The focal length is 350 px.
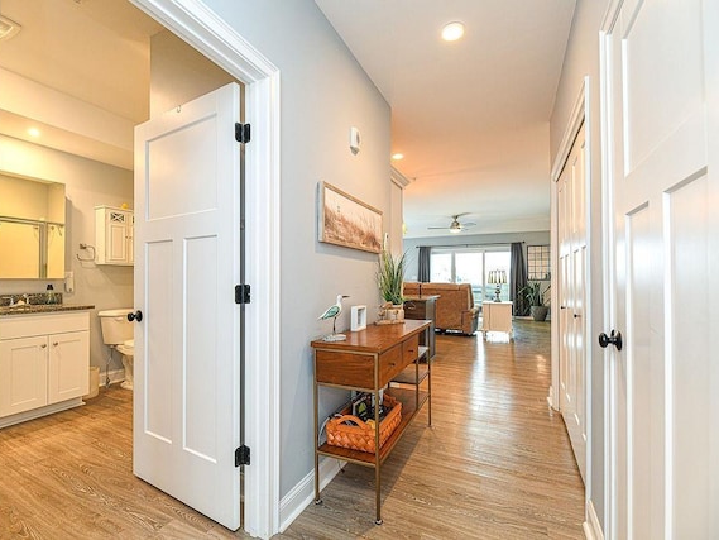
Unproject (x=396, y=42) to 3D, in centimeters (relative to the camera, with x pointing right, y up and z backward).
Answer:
(23, 143, -223)

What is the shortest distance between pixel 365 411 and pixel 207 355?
38.5 inches

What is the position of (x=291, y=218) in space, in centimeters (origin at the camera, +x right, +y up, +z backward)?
(-33, 25, -168)

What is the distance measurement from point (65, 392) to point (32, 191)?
1866 millimetres

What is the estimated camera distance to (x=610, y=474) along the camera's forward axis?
1.31 m

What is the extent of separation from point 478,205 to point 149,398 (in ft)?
23.0

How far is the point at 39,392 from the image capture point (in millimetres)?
2731

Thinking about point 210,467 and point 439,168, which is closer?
point 210,467

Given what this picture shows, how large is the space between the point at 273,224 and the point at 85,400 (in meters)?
3.05

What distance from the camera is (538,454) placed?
90.3 inches

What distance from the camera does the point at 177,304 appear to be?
173cm

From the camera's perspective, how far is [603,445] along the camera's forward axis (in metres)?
1.44

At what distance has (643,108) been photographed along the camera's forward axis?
1014 millimetres

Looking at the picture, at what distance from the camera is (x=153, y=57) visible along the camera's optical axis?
6.86 feet

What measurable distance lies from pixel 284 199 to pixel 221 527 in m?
1.52

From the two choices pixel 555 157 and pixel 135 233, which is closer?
pixel 135 233

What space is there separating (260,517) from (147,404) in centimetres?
87

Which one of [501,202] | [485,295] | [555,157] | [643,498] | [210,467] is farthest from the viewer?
[485,295]

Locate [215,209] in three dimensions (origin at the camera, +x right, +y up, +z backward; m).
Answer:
(-0.67, 0.28, -1.61)

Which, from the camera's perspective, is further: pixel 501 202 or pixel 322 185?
pixel 501 202

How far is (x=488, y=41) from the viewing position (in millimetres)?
2243

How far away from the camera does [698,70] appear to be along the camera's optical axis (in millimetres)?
708

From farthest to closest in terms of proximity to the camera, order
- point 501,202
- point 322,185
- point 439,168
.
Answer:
point 501,202, point 439,168, point 322,185
